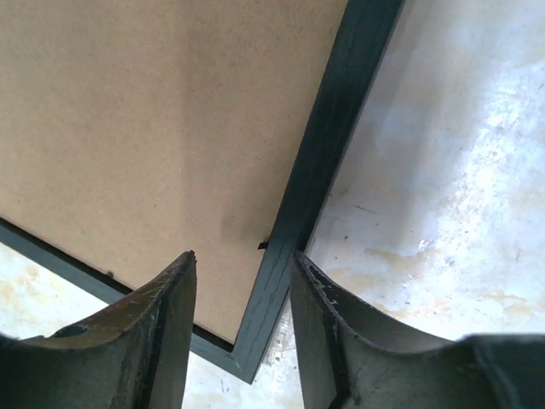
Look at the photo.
Along the depth axis, the spot at (194, 171) lies beyond the spot at (231, 31) by 1.1 inches.
Seen from the camera, the spot at (111, 69) lies at a depth of 6.0 inches.
The distance between the lens and the spot at (531, 270) is 5.4 inches.
Seen from the camera, the spot at (217, 48) lies at a depth of 5.3 inches.
In this image, the depth of the spot at (544, 27) is roughly 4.4 inches.
The distance from the camera to the spot at (164, 341) comes out to 3.3 inches.
The Euclidean distance from the spot at (111, 69) to the spot at (544, 27) measures 6.1 inches.
As the crow flies, the spot at (231, 31) to the spot at (217, 48) is 0.3 inches.
